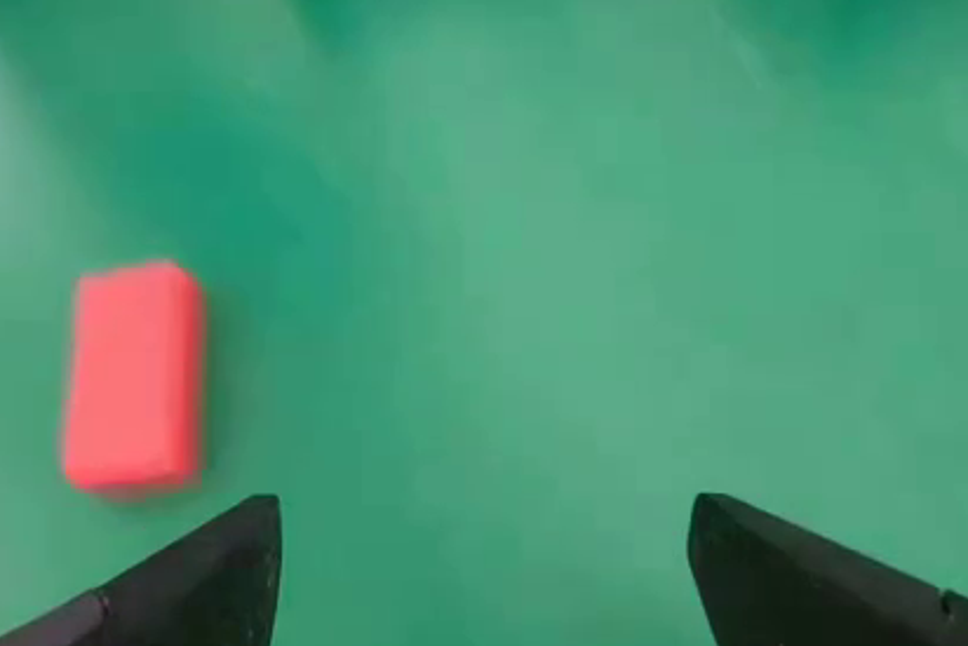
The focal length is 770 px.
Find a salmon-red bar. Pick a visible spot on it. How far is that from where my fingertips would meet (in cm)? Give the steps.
Where the fingertips would meet: at (485, 524), depth: about 10.9 cm
Salmon-red bar: at (139, 304), depth: about 20.1 cm
Forward = object depth - fingertip depth = 20.1 - 10.9 = 9.2 cm
Right of the fingertips: about -8.2 cm
Down from the fingertips: about -4.2 cm
Total distance = sqrt(forward^2 + right^2 + down^2) = sqrt(9.2^2 + (-8.2)^2 + (-4.2)^2) = 13.0 cm
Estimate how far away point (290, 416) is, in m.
0.196
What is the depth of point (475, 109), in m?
0.221
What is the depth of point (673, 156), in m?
0.199
